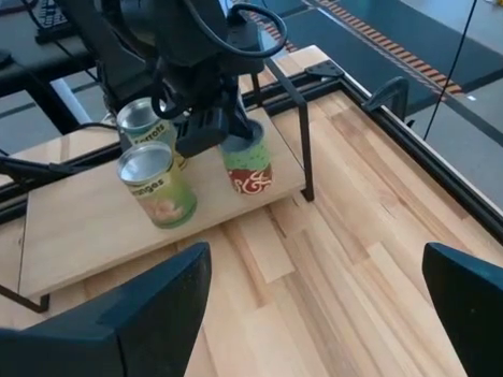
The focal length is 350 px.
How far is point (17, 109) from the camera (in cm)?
229.5
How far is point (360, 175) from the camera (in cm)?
55.1
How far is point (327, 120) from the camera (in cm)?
64.1
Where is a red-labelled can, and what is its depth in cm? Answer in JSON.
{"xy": [247, 162], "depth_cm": 44.2}
